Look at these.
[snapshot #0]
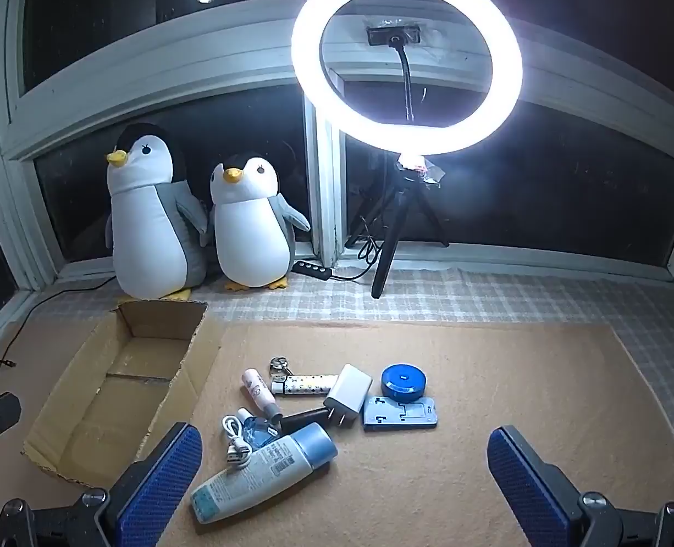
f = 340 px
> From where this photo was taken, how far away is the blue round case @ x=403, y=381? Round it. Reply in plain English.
The range from the camera to the blue round case @ x=403, y=381 is 35 centimetres.
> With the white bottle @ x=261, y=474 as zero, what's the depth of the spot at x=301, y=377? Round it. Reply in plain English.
The depth of the spot at x=301, y=377 exceeds that of the white bottle @ x=261, y=474 by 12 centimetres.
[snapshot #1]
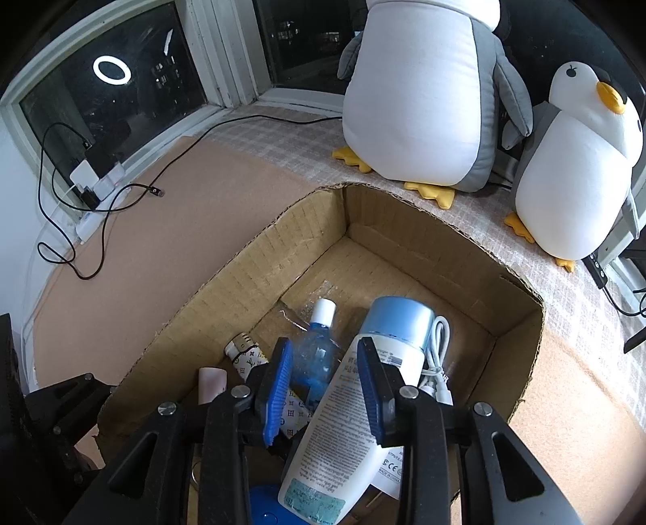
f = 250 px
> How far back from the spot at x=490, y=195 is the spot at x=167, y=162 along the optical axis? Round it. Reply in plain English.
The spot at x=167, y=162 sits deeper in the scene than the spot at x=490, y=195, by 11 centimetres.
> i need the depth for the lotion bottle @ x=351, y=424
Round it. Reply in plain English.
From the look of it, the lotion bottle @ x=351, y=424 is 11 centimetres from the camera.
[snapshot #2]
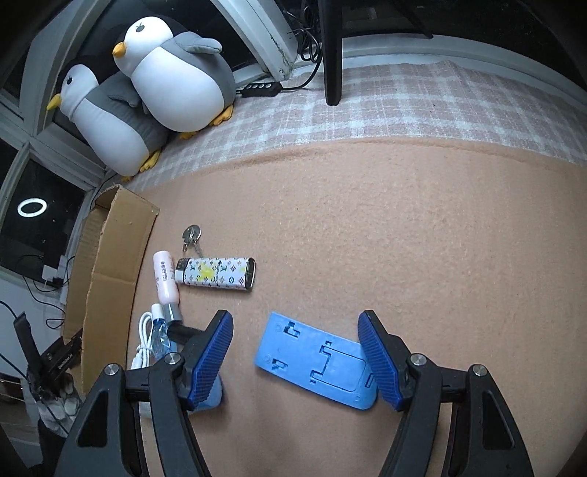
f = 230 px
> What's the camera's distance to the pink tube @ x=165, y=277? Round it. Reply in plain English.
From the look of it, the pink tube @ x=165, y=277 is 18 centimetres from the camera.
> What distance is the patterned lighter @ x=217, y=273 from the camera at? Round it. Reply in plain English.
The distance from the camera to the patterned lighter @ x=217, y=273 is 16 centimetres.
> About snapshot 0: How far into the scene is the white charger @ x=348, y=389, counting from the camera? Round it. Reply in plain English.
From where the picture was taken, the white charger @ x=348, y=389 is about 33 centimetres away.
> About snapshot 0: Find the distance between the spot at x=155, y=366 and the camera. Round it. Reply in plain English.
In camera coordinates, the spot at x=155, y=366 has a depth of 39 centimetres.
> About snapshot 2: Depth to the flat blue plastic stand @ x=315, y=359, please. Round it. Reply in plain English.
From the look of it, the flat blue plastic stand @ x=315, y=359 is 12 centimetres from the camera.
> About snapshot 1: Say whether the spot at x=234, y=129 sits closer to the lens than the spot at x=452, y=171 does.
No
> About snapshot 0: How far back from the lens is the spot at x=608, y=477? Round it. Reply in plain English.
The camera sees the spot at x=608, y=477 at a depth of 23 centimetres.
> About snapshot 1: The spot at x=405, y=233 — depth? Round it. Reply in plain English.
The spot at x=405, y=233 appears at a camera distance of 17 centimetres.
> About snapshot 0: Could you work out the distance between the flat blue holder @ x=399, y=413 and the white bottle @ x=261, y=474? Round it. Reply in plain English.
The flat blue holder @ x=399, y=413 and the white bottle @ x=261, y=474 are 15 centimetres apart.
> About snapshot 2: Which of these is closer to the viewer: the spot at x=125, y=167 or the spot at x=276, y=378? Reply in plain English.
Weighing the spot at x=125, y=167 against the spot at x=276, y=378 for camera distance, the nearer is the spot at x=276, y=378.
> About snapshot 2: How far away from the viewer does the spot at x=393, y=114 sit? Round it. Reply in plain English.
Relative to the camera, the spot at x=393, y=114 sits at a depth of 16 centimetres.
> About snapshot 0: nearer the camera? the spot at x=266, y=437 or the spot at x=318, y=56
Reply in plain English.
Between the spot at x=266, y=437 and the spot at x=318, y=56, the lens is nearest to the spot at x=266, y=437.
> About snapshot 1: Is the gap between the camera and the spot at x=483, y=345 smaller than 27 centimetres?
Yes
